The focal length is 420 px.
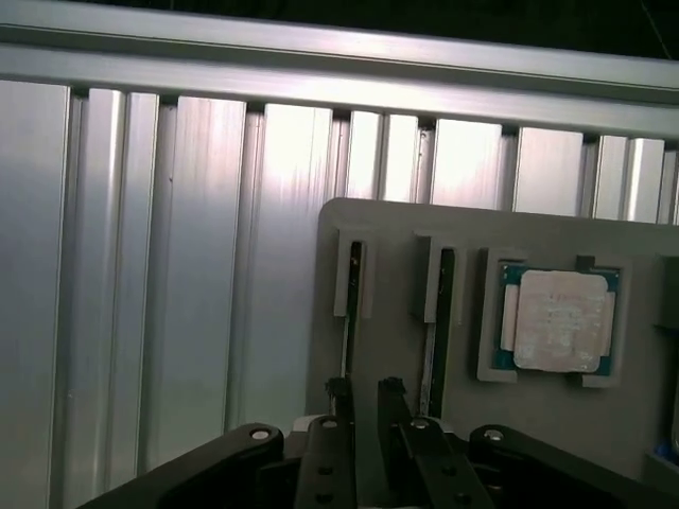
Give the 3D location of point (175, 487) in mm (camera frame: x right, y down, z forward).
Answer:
(-31, 43, 79)

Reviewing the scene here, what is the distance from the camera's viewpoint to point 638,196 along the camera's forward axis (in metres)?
0.198

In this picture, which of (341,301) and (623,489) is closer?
(623,489)

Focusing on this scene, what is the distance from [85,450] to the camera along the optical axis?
0.194m

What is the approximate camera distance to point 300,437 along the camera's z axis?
0.106 meters

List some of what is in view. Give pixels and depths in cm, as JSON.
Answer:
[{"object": "ram", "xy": [345, 319], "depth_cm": 18.7}, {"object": "processor", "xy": [559, 321], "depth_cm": 17.8}]

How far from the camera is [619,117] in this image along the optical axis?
197 mm

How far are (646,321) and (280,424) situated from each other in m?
0.178

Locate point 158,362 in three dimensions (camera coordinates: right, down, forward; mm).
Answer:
(-84, 48, 194)

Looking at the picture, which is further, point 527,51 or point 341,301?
point 527,51

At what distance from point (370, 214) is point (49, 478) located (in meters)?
0.194

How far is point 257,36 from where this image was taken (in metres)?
0.189

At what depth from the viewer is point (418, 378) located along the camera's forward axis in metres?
0.190

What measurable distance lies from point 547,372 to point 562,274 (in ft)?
0.159

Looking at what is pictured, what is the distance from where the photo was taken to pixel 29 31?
18.7 cm

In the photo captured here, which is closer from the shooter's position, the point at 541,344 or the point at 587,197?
the point at 541,344

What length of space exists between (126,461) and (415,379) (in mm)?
141

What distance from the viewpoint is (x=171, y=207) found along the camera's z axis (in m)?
0.193
